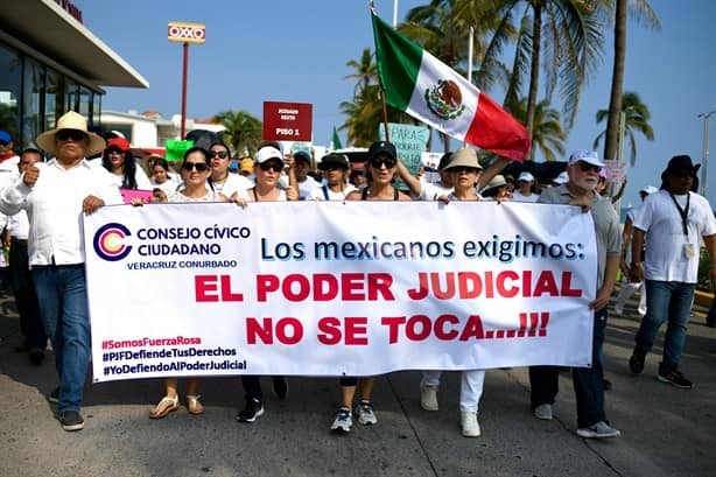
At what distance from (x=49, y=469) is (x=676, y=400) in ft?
15.1

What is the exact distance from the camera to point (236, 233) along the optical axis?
413 cm

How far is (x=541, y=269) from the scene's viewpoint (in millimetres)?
4270

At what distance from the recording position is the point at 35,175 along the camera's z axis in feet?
13.2

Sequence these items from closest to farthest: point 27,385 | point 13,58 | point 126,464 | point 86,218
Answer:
point 126,464 → point 86,218 → point 27,385 → point 13,58

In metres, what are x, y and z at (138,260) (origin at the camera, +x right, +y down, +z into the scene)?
(-1.48, 0.15, 4.10)

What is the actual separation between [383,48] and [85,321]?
325 cm

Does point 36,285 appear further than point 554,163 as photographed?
No

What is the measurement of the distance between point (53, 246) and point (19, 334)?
2990 mm

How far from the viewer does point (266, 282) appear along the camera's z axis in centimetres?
412

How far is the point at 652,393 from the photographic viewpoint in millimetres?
5129

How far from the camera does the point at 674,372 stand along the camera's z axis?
5387 millimetres

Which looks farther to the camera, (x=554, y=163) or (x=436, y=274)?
(x=554, y=163)

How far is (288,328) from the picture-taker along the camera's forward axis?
412 cm

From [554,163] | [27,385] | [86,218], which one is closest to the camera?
[86,218]

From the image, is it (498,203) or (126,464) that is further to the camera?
(498,203)

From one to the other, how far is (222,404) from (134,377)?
2.27ft

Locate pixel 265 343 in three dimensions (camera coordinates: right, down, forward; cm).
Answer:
(-63, 71, 412)

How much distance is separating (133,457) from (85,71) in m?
15.6

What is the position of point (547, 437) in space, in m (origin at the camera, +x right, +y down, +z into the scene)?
(1.26, 1.33, 4.03)

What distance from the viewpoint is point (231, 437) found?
3.85 meters

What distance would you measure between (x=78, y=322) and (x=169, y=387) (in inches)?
29.7

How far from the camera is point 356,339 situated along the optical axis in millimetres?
4129
